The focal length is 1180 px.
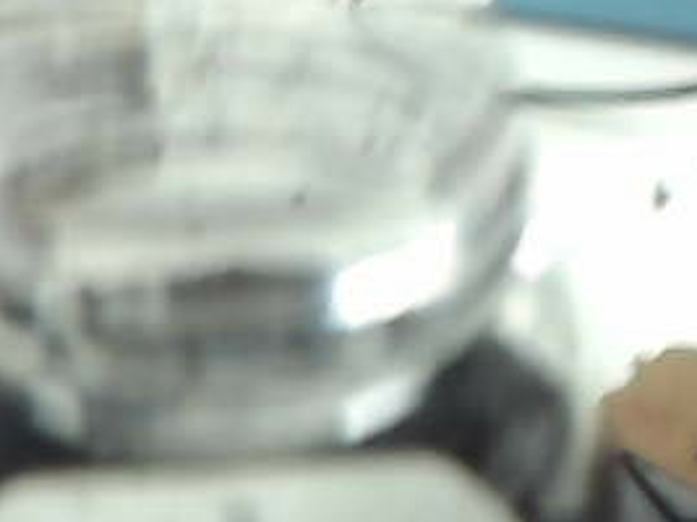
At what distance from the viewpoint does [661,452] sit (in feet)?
0.811

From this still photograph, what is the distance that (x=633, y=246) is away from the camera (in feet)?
1.069

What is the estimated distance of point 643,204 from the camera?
344 millimetres

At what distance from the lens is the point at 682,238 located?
1.076 feet

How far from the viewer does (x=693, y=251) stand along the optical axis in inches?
12.69
